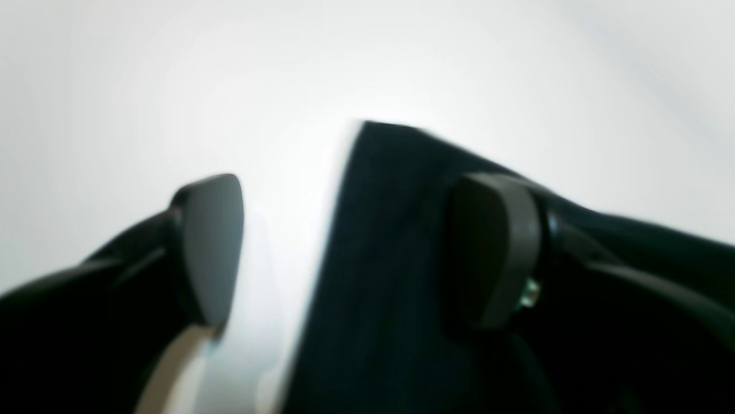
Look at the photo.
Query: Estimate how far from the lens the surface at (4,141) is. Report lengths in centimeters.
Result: 13.9 centimeters
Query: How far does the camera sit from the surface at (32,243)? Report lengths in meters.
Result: 0.128 meters
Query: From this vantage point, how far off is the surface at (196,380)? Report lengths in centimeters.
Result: 11.6 centimeters
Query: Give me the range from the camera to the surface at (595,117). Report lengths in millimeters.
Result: 163 millimeters
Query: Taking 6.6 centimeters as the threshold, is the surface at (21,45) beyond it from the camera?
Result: Yes
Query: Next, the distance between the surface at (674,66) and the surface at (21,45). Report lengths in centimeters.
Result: 29.2 centimeters
